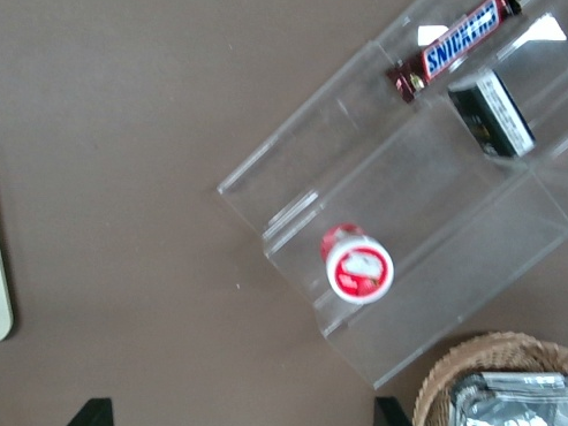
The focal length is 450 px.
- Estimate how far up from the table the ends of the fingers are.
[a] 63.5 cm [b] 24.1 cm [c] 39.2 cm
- c
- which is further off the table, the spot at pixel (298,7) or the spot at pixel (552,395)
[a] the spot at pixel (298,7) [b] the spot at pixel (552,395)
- b
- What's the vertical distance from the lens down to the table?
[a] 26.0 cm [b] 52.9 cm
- b
